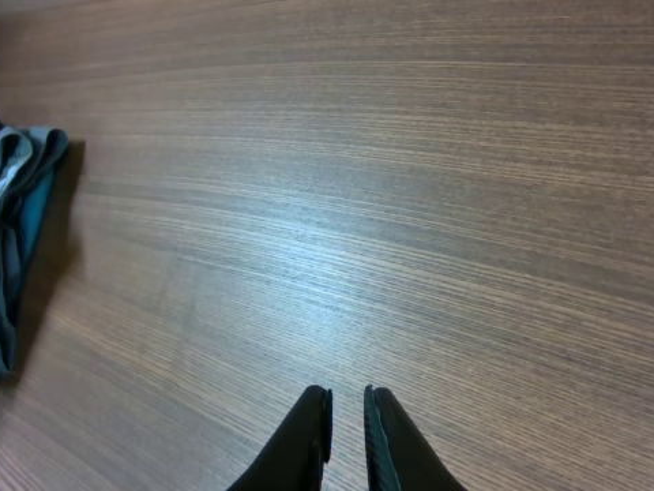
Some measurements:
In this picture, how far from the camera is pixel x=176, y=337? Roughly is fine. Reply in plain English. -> Seen from the camera, pixel x=176, y=337 lies at a depth of 14 inches.
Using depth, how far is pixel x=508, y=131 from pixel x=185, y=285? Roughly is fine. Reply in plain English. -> In the real scene, pixel x=508, y=131 and pixel x=185, y=285 are separated by 10 inches, point to point.
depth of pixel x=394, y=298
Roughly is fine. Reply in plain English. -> The distance between the lens and pixel x=394, y=298 is 11 inches.
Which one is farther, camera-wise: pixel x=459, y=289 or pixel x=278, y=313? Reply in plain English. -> Measured from the camera, the farther of pixel x=459, y=289 and pixel x=278, y=313 is pixel x=278, y=313.
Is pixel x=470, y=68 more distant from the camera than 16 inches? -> no
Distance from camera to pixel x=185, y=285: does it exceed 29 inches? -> no
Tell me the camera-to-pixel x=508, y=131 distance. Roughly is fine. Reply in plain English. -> The depth of pixel x=508, y=131 is 11 inches.
